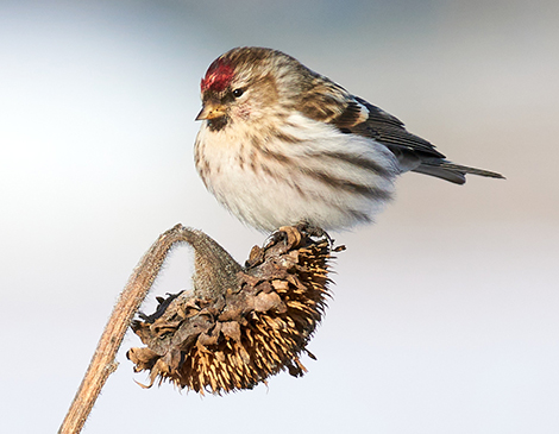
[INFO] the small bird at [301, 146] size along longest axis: 5.2 inches
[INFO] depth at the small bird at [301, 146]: 17.3 inches
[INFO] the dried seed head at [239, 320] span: 3.0 inches
